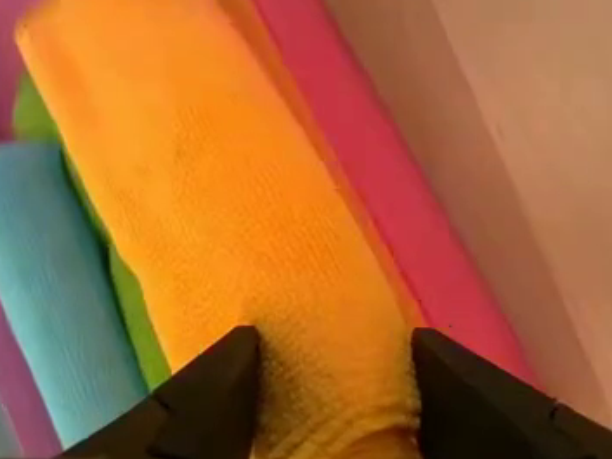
wrist camera vertical offset from the gripper's centerline to the teal towel near (14, 201)
=> Shift 0.3 in up to line up.
In which direction and by how much should the end effector translate sideways to align with the teal towel near (14, 201)?
=> Roughly 4.1 in left for the teal towel near (14, 201).
